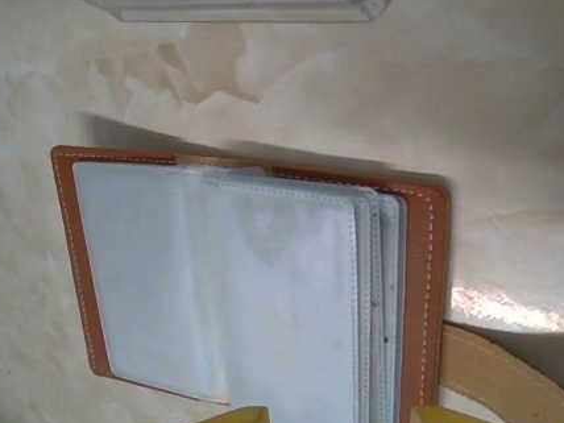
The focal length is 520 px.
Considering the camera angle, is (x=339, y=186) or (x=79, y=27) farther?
(x=79, y=27)

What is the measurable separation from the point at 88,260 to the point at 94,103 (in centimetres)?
6.3

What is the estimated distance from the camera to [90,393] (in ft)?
0.973

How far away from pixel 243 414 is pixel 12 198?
242 mm

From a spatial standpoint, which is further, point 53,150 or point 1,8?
point 1,8

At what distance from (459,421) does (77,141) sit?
8.01 inches

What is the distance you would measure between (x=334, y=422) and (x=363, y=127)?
0.323 ft

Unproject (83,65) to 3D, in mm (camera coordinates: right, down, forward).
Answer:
(-78, -57, 216)

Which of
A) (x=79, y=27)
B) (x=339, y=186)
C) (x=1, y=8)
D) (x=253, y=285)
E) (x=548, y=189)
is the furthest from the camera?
(x=1, y=8)

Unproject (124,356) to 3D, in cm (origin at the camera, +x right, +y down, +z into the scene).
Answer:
(-6.6, 6.2, 22.5)

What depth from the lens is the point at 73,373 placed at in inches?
11.91

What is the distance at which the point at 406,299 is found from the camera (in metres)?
0.146

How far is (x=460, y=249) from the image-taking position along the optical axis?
0.138m

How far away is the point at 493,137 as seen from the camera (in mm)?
124

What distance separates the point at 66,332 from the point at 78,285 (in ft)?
0.264

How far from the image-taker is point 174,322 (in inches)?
8.10

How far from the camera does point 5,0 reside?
23.6 centimetres

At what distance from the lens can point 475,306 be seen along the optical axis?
0.139 m

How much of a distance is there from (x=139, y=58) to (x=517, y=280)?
149mm

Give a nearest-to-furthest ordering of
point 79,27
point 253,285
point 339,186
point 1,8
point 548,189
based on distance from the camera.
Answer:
point 548,189
point 339,186
point 253,285
point 79,27
point 1,8

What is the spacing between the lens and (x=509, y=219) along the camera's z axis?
5.01 inches

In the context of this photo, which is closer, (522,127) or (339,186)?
(522,127)

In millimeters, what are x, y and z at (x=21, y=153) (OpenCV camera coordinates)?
(-125, -28, 264)
